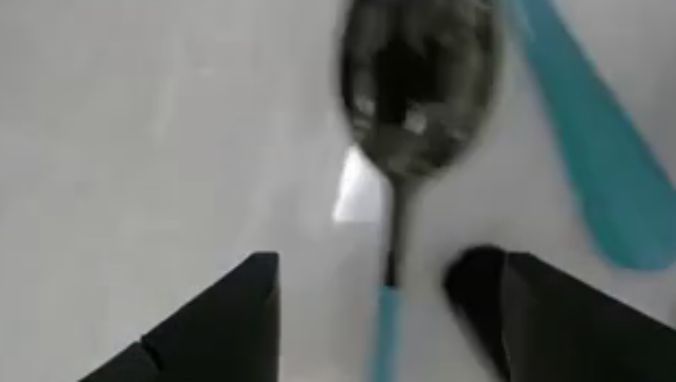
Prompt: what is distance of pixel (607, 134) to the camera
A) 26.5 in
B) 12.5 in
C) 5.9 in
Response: C)

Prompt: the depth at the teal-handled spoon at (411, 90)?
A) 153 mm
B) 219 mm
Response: A)

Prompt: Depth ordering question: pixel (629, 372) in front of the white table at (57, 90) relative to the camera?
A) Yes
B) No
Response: A)

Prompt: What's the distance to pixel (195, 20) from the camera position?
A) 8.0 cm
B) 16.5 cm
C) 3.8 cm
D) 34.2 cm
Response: B)

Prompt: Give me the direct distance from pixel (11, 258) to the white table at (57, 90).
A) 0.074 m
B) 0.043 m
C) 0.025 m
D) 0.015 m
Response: B)

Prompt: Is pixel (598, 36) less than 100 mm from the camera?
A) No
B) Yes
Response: A)

